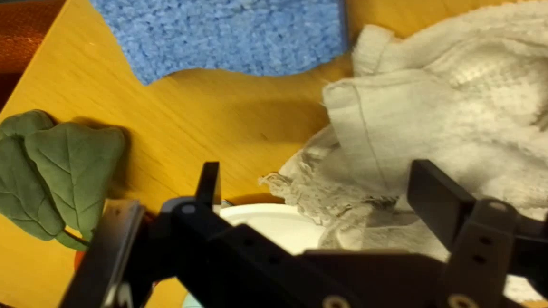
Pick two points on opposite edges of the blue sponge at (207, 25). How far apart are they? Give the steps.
True size ≈ 11.3 cm
Opposite edges: (107, 25), (345, 25)
Size in pixels = 345 - 107 = 238 px
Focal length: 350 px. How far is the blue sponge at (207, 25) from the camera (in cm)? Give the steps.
Distance from the camera = focal length × true size / size in pixels = 350 × 11.3 / 238 = 16.6 cm
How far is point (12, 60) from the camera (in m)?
0.305
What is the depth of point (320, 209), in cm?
23.0
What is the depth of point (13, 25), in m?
0.300
